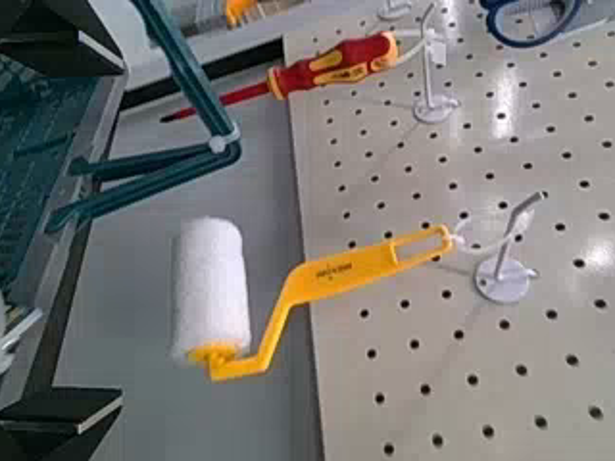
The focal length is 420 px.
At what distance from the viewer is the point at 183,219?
444 mm

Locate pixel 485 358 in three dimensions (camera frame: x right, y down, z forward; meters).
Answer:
(0.109, 0.079, 0.249)

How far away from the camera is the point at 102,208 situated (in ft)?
0.831

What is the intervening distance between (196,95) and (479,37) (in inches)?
12.58

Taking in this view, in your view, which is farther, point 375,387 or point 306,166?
point 306,166

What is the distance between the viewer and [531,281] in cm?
26.4

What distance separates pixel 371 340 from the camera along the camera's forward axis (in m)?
0.279

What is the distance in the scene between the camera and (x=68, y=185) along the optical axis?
27.0cm

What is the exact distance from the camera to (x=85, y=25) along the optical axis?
0.109m

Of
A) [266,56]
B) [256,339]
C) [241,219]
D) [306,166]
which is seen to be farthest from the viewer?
[266,56]

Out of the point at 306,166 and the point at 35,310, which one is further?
the point at 306,166

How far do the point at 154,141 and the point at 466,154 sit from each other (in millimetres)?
384

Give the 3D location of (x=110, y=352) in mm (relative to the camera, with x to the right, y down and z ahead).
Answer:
(-178, 111, 384)

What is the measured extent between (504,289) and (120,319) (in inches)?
13.26

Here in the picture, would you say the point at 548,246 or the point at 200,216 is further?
the point at 200,216

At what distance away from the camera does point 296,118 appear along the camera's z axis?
16.74 inches

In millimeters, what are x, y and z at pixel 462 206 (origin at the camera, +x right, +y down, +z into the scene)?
(117, -18, 309)

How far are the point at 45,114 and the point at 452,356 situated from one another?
14.06 inches

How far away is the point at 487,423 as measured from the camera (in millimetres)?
231

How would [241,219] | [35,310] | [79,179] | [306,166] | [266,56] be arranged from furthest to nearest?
[266,56] → [241,219] → [306,166] → [79,179] → [35,310]

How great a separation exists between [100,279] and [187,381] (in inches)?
6.47

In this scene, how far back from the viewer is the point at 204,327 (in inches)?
8.29

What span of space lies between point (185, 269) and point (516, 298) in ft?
0.668
